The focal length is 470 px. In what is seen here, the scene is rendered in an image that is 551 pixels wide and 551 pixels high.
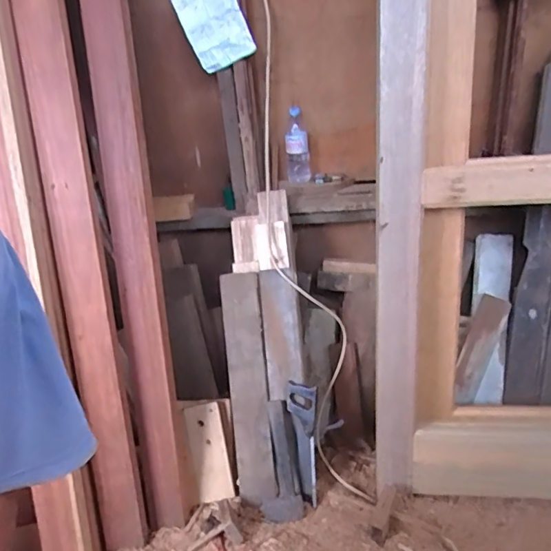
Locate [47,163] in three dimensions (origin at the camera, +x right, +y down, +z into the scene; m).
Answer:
(-0.557, -0.273, 1.150)

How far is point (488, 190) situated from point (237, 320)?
757 millimetres

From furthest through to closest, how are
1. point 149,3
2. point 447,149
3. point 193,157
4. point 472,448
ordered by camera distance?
point 193,157
point 149,3
point 472,448
point 447,149

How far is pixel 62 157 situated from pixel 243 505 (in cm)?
106.2

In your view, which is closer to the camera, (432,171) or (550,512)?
(432,171)

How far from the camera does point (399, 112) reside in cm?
103.2

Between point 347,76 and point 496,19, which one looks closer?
point 496,19

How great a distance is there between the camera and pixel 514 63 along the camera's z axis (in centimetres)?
125.7

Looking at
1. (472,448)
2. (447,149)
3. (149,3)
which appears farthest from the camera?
(149,3)

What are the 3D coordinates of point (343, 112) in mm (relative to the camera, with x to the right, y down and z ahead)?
(206, -495, 1433)

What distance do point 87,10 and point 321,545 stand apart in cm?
147.2

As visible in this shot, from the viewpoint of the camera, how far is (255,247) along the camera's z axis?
4.686ft

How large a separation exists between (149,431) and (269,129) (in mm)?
969

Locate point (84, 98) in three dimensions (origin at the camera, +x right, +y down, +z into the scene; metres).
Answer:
(-0.485, -0.450, 1.196)

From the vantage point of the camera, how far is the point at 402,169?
107.0 cm

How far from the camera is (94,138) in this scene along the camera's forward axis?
3.984 ft

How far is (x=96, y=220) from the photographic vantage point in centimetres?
122.4

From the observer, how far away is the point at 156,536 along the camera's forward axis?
131.8 cm

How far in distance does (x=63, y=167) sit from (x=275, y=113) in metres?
0.642

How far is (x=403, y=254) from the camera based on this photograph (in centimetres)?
110.8

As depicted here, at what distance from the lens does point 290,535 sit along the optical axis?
124.9 cm

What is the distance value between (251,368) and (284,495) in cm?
36.4

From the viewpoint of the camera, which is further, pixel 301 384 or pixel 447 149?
pixel 301 384
